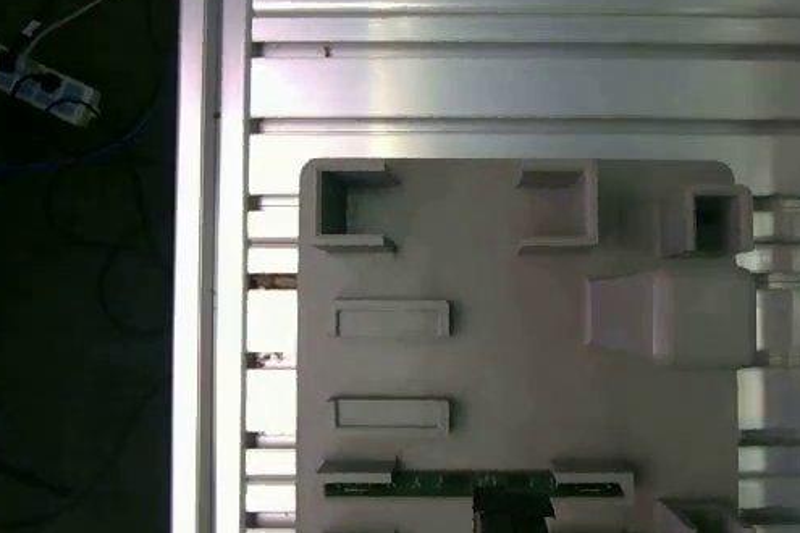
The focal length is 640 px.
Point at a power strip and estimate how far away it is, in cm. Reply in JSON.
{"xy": [75, 99], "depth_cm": 113.8}
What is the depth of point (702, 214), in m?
0.306
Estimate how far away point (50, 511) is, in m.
1.124
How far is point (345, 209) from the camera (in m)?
0.314
